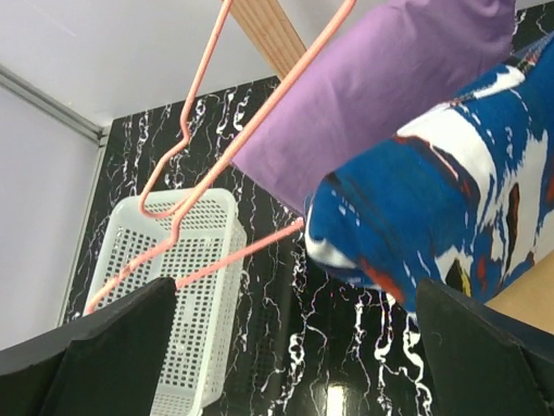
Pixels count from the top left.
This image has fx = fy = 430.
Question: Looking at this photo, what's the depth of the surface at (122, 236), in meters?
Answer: 0.761 m

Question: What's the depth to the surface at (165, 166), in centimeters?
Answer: 90.6 cm

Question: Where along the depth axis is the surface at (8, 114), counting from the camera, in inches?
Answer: 36.4 in

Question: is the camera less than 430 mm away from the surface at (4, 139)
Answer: no

